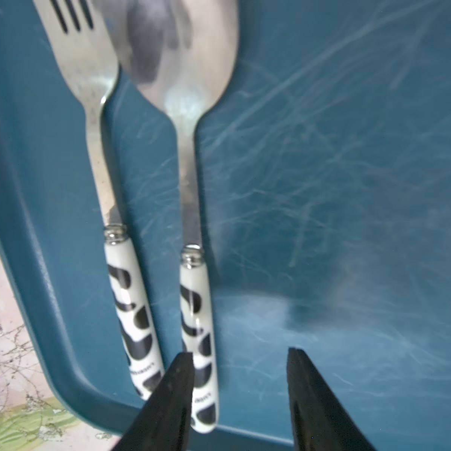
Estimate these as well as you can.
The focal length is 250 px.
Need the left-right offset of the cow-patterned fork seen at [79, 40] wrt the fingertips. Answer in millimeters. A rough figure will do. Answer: Left: 53 mm.
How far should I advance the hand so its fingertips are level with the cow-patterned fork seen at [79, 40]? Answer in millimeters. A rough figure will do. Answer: 37 mm.
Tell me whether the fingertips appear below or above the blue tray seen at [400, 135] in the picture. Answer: Below.
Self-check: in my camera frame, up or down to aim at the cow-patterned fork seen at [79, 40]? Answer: Up.
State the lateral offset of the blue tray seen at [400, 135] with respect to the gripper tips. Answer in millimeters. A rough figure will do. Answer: Right: 51 mm.
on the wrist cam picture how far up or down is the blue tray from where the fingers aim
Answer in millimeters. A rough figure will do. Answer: Up: 75 mm.
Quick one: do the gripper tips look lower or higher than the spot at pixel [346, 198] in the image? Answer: Lower.
